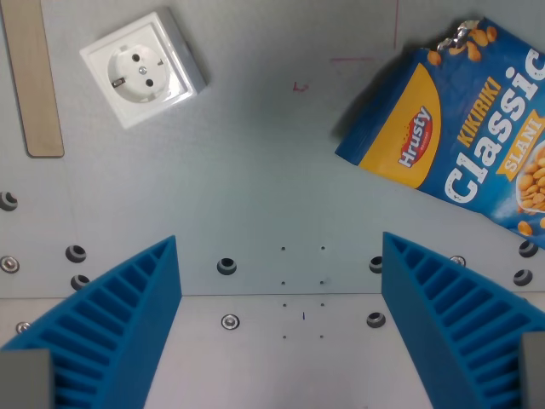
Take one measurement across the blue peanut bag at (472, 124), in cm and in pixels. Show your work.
Physical size ≈ 16.7 cm
Edges: (440, 198), (512, 35)
Size in pixels = sqrt((512 - 440)^2 + (198 - 35)^2) = 178 px
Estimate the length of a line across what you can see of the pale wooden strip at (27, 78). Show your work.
Physical size ≈ 3.7 cm
Edges: (14, 81), (51, 75)
Size in pixels = sqrt((51 - 14)^2 + (81 - 75)^2) = 37 px
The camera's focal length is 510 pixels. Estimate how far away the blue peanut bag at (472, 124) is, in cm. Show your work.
Distance from the camera = focal length * physical size / size in pixels = 510 * 16.7 / 178 = 47.8 cm
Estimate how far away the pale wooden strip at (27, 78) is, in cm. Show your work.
Distance from the camera = focal length * physical size / size in pixels = 510 * 3.7 / 37 = 51.0 cm
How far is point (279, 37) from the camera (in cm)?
49.2
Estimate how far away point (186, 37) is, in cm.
48.8
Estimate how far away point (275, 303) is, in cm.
63.0
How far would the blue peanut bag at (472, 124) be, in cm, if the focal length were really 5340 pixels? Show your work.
Distance from the camera = focal length * physical size / size in pixels = 5340 * 16.7 / 178 = 501.0 cm
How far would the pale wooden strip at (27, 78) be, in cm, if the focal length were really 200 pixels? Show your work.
Distance from the camera = focal length * physical size / size in pixels = 200 * 3.7 / 37 = 20.0 cm
